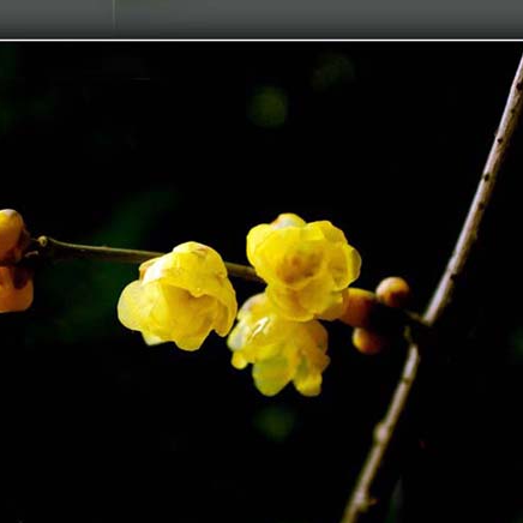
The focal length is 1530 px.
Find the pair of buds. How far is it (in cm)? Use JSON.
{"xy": [2, 262], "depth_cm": 25.8}
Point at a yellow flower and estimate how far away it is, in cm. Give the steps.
Location: (180, 298)
Opposite edges: (119, 319), (228, 281)
Apparent size = sqrt((228 - 119)^2 + (319 - 281)^2) = 115 px
Real size: about 2.0 cm
Depth = focal length * real size / apparent size = 1530 * 2.0 / 115 = 26.6 cm
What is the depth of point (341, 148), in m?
0.383
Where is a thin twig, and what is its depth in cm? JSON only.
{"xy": [439, 298], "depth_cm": 28.5}
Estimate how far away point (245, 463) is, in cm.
38.7
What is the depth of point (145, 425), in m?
0.388
